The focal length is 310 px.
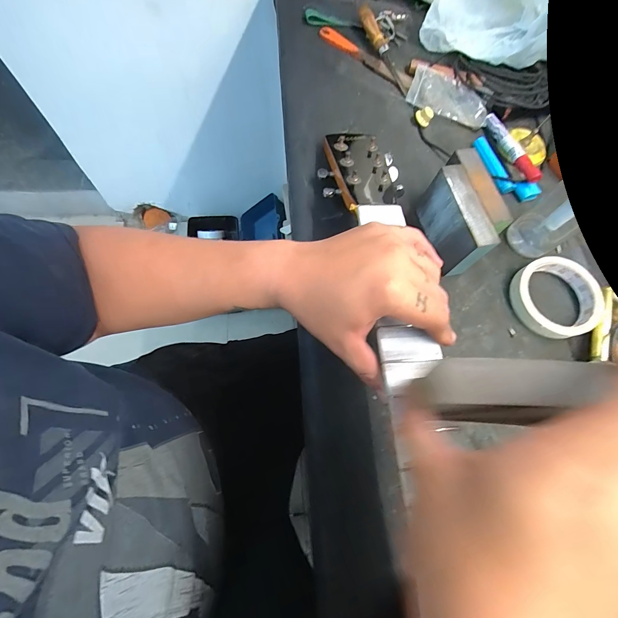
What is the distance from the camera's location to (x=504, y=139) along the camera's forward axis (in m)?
0.430

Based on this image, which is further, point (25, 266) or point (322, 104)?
point (322, 104)

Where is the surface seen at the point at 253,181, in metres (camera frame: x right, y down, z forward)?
(-0.191, -0.442, 1.078)

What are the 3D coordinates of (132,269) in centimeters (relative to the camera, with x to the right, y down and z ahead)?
(-15.5, -3.5, 27.4)

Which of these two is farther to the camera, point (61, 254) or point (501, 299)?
point (501, 299)

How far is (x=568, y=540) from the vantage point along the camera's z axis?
0.119m

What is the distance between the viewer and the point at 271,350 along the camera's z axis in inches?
22.40

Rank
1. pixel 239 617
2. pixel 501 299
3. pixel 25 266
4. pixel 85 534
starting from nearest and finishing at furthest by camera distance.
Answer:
1. pixel 85 534
2. pixel 25 266
3. pixel 501 299
4. pixel 239 617

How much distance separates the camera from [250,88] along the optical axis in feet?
2.536

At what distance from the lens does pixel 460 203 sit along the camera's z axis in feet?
1.048

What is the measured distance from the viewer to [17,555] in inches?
6.03

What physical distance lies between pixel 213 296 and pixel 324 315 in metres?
0.102

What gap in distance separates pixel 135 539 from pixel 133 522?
0.040 feet

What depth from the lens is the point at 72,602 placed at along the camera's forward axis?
0.183 meters

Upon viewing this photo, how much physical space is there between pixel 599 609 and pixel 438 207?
328 millimetres

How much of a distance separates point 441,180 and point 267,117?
2.284 feet

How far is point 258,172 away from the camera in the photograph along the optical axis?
1.046m

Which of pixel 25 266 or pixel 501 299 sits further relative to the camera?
pixel 501 299

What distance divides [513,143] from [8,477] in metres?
0.597

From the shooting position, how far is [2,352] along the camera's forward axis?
0.604 feet

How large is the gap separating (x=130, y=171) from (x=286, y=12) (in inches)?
31.55

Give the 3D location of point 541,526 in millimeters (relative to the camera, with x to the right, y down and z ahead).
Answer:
(91, 85, 121)

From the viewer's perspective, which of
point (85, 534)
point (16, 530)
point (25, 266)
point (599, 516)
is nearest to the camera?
point (599, 516)
